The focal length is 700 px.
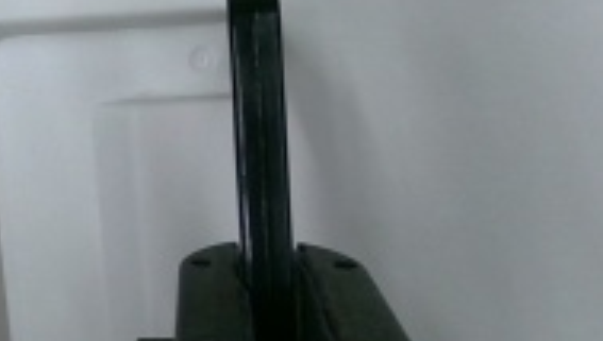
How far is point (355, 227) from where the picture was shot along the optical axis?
137mm

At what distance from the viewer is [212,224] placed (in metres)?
0.116

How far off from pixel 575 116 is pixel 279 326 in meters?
0.086

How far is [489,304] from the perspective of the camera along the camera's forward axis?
0.148 metres

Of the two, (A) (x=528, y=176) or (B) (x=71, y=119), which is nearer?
(B) (x=71, y=119)

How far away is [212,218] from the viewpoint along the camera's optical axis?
11.6cm

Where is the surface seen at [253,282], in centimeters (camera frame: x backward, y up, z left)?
(-9.2, -1.5, 0.6)

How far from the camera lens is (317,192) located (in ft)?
0.427

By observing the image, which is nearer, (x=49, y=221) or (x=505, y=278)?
(x=49, y=221)

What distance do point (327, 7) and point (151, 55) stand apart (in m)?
0.034

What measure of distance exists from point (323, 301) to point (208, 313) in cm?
1.5

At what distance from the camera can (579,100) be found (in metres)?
0.148

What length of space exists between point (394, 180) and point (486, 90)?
25 millimetres

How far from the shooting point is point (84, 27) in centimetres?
12.4

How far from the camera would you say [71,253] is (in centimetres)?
12.9

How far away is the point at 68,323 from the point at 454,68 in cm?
8.9

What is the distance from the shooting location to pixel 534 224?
0.149 m

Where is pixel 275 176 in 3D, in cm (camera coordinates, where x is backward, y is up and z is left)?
(-9.1, -0.1, 0.4)

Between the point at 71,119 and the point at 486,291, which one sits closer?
the point at 71,119

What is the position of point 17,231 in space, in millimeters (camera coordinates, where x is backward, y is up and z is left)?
(-126, -11, 54)

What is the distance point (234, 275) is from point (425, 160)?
5.9 centimetres
